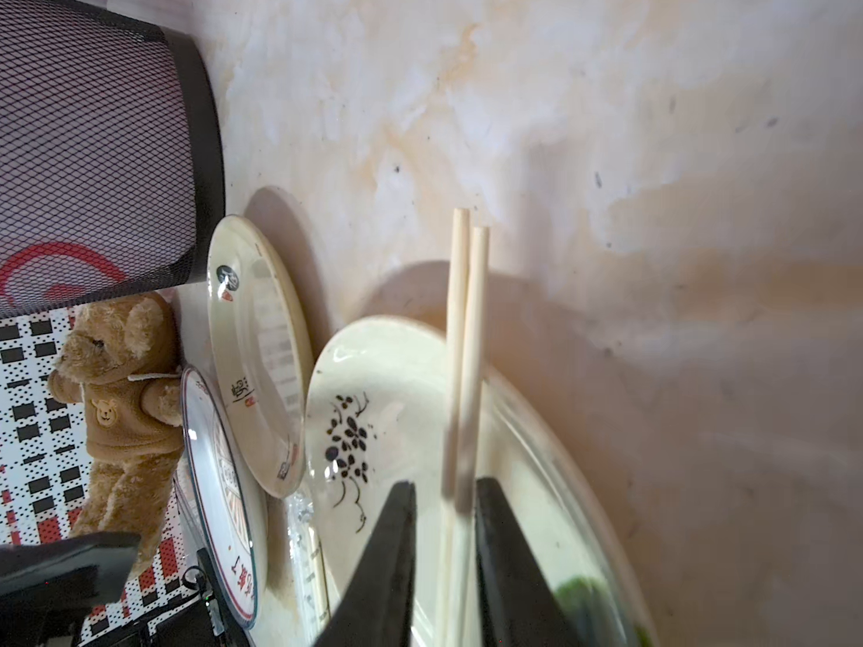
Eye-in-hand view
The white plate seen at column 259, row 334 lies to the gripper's left.
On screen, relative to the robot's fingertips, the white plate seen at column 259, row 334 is higher.
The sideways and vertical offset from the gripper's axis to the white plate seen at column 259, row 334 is 121 mm to the left and 50 mm down.
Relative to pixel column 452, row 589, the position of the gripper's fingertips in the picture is higher.
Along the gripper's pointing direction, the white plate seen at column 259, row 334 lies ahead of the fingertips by 155 mm.
